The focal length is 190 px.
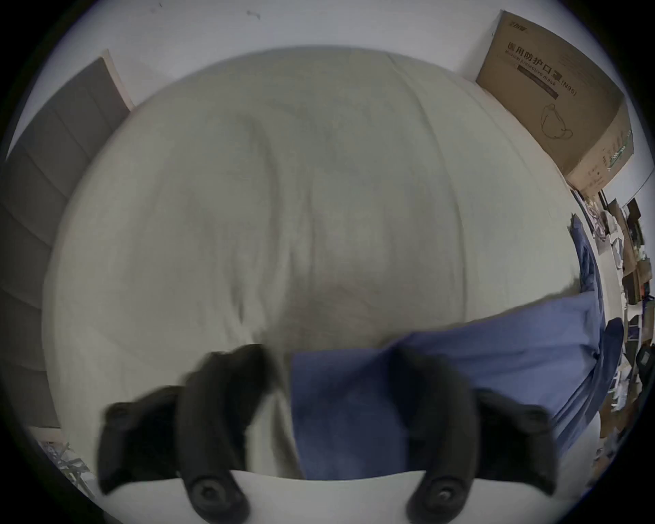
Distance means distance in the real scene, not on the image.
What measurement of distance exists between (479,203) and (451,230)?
0.055 meters

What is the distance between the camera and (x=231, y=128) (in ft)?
0.526

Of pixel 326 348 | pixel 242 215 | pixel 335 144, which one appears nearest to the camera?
pixel 326 348

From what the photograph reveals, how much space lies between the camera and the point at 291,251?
0.115 m

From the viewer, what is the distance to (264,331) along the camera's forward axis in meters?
0.101

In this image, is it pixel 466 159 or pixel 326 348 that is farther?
pixel 466 159

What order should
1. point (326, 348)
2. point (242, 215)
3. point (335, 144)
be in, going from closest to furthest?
point (326, 348) → point (242, 215) → point (335, 144)

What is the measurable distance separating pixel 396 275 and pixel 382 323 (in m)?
0.030

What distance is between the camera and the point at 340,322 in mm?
103

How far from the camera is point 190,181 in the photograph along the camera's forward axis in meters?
0.135

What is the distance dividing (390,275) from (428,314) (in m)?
0.034

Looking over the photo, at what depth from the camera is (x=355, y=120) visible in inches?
6.48

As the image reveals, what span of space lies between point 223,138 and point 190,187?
0.221 ft

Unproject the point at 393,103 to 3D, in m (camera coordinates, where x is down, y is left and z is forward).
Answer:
(-0.209, -0.085, 0.188)

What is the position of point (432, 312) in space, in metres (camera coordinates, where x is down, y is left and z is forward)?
(0.031, -0.064, 0.105)

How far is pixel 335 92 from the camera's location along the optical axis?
19.1 cm

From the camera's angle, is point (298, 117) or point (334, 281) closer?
point (334, 281)

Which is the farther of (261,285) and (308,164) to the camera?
(308,164)

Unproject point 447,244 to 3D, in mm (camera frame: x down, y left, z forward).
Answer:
(-13, -85, 121)

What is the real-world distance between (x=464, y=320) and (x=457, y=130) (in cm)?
24.0

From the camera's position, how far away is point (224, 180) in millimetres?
134

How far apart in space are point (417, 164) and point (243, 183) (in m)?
0.147

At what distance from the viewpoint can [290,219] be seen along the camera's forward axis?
0.402ft
